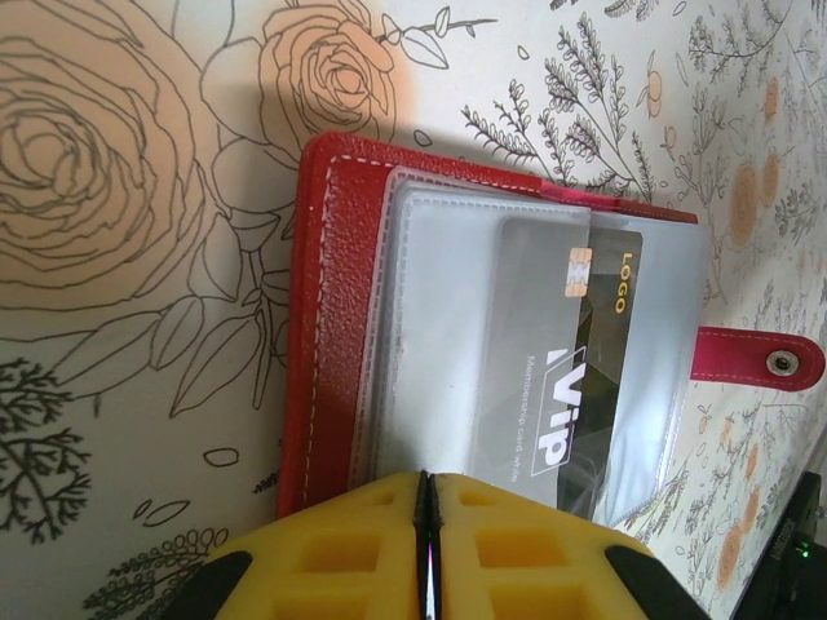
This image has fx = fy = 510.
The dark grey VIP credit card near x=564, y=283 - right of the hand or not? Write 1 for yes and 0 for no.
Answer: 1
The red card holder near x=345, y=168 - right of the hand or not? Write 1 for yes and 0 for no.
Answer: 0
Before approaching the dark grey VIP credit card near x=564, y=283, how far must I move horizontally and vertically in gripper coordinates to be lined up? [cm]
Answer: 2.9 cm to the right / 3.0 cm up.
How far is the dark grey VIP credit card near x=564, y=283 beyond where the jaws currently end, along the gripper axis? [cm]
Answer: 3.0 cm.
